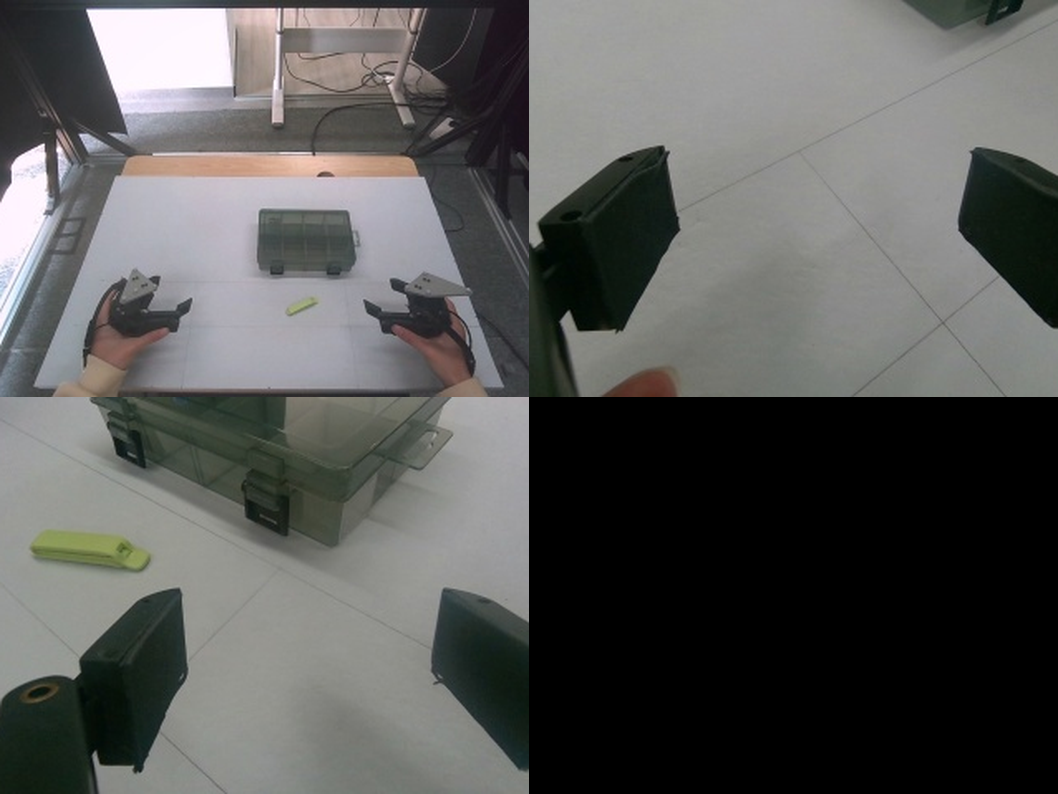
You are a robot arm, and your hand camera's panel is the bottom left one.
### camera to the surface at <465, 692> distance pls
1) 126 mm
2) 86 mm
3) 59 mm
2

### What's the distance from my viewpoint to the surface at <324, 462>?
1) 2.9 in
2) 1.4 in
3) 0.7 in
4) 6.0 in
4

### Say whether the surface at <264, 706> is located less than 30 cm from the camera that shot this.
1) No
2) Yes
2

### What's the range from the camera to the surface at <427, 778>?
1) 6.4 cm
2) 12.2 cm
2

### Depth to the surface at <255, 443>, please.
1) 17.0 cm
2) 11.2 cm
1

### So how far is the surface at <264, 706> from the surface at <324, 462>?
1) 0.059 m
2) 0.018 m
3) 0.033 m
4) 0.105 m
4

